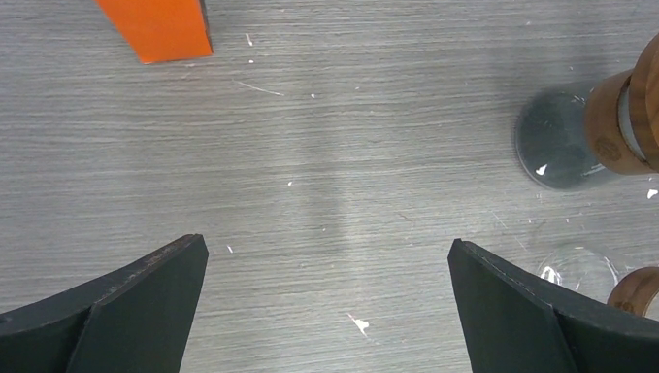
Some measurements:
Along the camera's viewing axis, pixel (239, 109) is 33 cm out.
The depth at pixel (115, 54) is 33 cm.
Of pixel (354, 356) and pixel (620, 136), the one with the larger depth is pixel (354, 356).
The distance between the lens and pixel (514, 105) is 35 cm.
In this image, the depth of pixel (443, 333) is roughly 34 cm.
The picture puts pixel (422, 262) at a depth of 34 cm.
